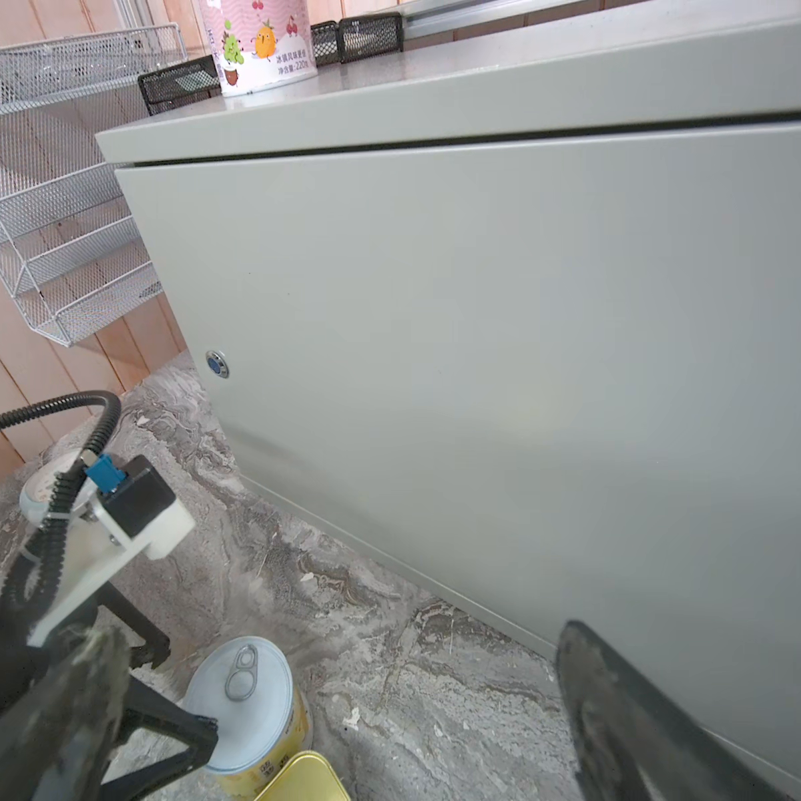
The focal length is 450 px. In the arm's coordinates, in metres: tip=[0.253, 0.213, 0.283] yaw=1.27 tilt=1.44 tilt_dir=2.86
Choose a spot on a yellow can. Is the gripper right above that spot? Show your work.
Yellow can: pixel (249, 701)
Going straight down, the gripper lands: below the picture
Gap right in the picture ≈ -0.098 m
Gap up in the picture ≈ 0.085 m
Picture right, in the arm's axes = (cos(yaw), sin(yaw)) = (cos(1.27), sin(1.27)) = (0.296, 0.955)
Picture up, in the arm's axes = (-sin(yaw), cos(yaw)) = (-0.955, 0.296)
Move = gap right × picture right + gap up × picture up = -0.098 × (0.296, 0.955) + 0.085 × (-0.955, 0.296) = (-0.110, -0.068) m
Goal = tip + move = (0.253, 0.213) + (-0.110, -0.068) = (0.143, 0.145) m
Distance to move = √((-0.110)² + (-0.068)²) = 0.129 m
Lined up (within 0.02 m)? 0.129 ≥ 0.02, so no
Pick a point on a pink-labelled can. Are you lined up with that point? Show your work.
Pink-labelled can: pixel (261, 43)
Going straight down, the gripper lands: below the picture
Gap right in the picture ≈ -0.023 m
Gap up in the picture ≈ 0.321 m
Picture right, in the arm's axes = (cos(yaw), sin(yaw)) = (cos(1.27), sin(1.27)) = (0.296, 0.955)
Picture up, in the arm's axes = (-sin(yaw), cos(yaw)) = (-0.955, 0.296)
Move = gap right × picture right + gap up × picture up = -0.023 × (0.296, 0.955) + 0.321 × (-0.955, 0.296) = (-0.313, 0.073) m
Goal = tip + move = (0.253, 0.213) + (-0.313, 0.073) = (-0.060, 0.286) m
Distance to move = √((-0.313)² + 0.073²) = 0.321 m
Lined up (within 0.02 m)? 0.321 ≥ 0.02, so no
